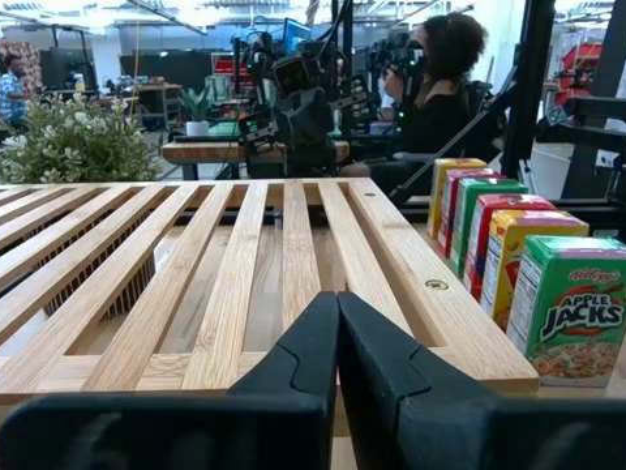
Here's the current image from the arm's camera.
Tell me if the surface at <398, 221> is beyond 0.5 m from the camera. no
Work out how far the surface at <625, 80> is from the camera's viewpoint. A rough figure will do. It's roughly 309 cm from the lens.
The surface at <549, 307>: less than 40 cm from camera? yes
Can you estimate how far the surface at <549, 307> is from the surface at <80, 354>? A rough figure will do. ~34 cm
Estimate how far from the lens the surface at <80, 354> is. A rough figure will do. That's 15 cm.
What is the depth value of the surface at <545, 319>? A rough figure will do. Somewhere near 35 cm.
